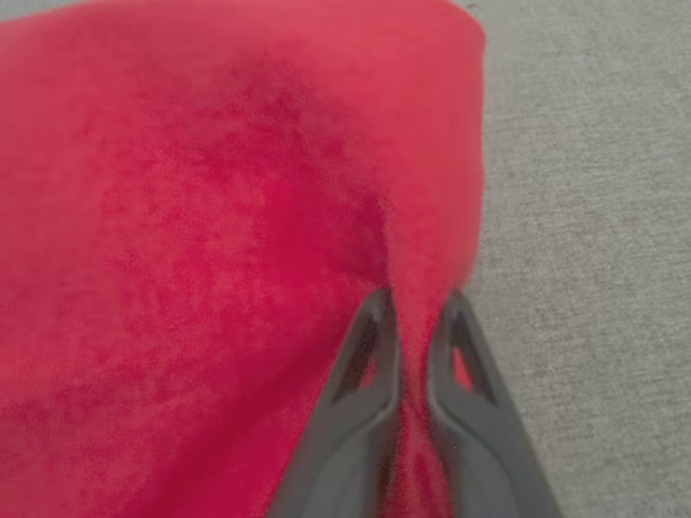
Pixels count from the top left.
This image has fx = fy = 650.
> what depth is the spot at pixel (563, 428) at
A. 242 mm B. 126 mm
B
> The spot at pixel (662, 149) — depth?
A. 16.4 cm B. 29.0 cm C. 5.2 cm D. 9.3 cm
A
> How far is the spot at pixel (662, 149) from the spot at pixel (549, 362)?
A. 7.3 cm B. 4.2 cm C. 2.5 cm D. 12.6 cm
A
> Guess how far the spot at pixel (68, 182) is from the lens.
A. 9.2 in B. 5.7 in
B
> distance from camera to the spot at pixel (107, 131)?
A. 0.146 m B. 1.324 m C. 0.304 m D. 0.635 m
A
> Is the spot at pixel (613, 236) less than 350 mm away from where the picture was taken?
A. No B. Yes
B
